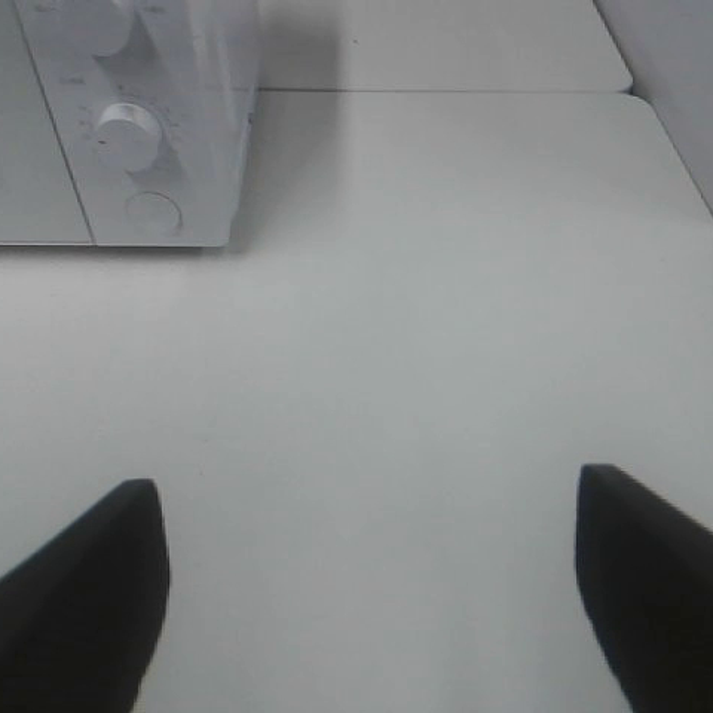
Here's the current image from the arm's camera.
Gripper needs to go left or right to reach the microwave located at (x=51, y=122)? left
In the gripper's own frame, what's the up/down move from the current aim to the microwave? 3 centimetres up
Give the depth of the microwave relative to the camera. about 44 centimetres
